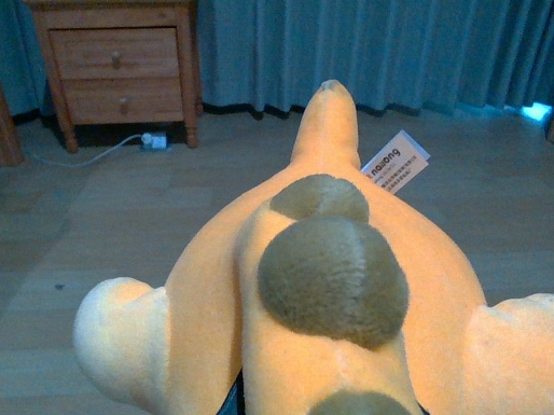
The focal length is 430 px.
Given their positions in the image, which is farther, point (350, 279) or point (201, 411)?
point (201, 411)

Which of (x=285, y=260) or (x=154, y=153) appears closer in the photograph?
(x=285, y=260)

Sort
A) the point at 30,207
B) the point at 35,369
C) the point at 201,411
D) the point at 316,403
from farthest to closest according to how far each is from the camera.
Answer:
1. the point at 30,207
2. the point at 35,369
3. the point at 201,411
4. the point at 316,403

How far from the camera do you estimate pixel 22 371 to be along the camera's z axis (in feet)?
2.327

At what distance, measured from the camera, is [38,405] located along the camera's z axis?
0.657m

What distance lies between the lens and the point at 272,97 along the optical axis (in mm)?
1697

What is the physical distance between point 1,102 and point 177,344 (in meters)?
1.501

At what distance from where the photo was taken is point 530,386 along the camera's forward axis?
12.8 cm

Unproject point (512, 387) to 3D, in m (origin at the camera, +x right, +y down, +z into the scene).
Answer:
(0.070, 0.054, 0.128)

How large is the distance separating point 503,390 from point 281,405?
97mm

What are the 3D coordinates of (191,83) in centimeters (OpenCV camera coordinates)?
(-27.4, -39.6, 137.0)

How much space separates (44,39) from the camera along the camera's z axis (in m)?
1.279

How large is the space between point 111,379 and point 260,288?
104 mm

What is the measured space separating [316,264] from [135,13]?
1.390 metres

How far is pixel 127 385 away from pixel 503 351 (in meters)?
0.122

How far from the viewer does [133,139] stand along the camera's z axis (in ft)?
4.956

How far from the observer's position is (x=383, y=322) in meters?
0.065

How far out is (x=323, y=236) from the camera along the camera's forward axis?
0.067m

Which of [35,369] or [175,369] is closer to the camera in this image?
[175,369]

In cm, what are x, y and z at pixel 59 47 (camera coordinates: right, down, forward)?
(-66.5, -48.9, 129.6)

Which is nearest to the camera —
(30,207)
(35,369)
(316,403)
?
(316,403)

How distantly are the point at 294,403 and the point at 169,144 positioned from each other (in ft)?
4.909

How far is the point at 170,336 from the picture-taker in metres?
0.135
